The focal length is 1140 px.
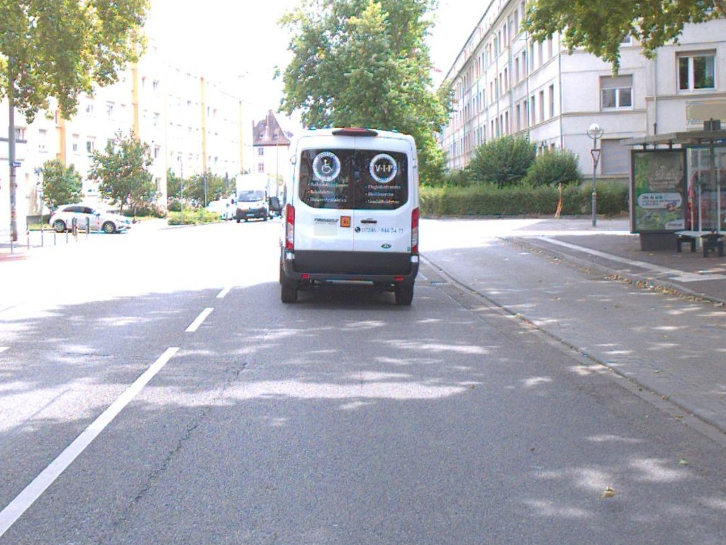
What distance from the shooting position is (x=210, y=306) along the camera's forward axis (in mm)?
16180

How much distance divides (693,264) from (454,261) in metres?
6.22

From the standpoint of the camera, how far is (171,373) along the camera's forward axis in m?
10.3

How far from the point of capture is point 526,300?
17393 mm

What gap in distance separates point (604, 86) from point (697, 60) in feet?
25.5

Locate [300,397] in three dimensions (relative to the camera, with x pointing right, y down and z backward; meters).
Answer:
(-0.49, 0.95, -9.16)

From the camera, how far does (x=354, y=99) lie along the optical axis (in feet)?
241

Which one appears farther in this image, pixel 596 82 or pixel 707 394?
pixel 596 82

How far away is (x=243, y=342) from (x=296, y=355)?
3.66ft

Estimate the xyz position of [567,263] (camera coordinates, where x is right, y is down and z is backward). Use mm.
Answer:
(4407, -191, -24876)

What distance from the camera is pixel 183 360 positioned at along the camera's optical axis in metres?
11.2

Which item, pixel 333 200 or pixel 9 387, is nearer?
pixel 9 387

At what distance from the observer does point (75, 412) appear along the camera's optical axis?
848 centimetres

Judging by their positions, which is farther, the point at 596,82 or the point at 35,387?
the point at 596,82

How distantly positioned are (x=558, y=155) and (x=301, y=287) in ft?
124

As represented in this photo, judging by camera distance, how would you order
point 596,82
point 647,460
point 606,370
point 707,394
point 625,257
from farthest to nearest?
point 596,82 > point 625,257 > point 606,370 > point 707,394 > point 647,460

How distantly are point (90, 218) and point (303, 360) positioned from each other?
2008 inches

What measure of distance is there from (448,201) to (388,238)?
137ft

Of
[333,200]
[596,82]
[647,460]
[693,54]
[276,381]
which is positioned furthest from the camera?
[596,82]

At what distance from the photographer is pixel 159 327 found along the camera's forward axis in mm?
13825

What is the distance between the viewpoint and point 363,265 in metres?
16.0

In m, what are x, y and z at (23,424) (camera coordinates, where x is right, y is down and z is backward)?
(-2.41, 1.02, -8.11)

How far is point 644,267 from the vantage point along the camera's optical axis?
21.5 meters
